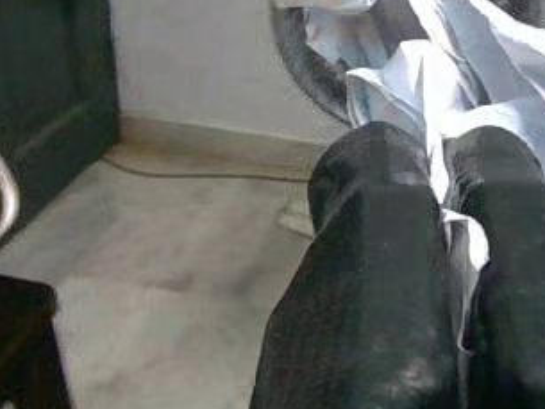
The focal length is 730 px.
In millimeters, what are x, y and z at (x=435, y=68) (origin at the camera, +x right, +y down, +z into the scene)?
(25, -21, 110)

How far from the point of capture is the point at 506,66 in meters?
0.11

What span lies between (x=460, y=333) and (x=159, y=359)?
118.5 cm

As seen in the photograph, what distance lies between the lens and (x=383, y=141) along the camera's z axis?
0.278 ft

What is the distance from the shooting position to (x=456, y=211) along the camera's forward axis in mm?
75

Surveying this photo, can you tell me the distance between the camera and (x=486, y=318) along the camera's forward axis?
6.2 centimetres

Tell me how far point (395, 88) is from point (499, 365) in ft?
0.19

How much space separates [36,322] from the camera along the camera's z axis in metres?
0.71

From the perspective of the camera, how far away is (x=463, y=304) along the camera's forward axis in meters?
0.07

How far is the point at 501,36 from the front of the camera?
10.9cm

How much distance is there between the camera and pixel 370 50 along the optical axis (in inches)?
4.91

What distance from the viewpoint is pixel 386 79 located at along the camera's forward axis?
11.1cm

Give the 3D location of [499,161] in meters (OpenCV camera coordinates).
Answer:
(0.027, -0.005, 0.082)

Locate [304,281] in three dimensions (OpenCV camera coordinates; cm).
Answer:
(0.3, 0.7, 6.8)
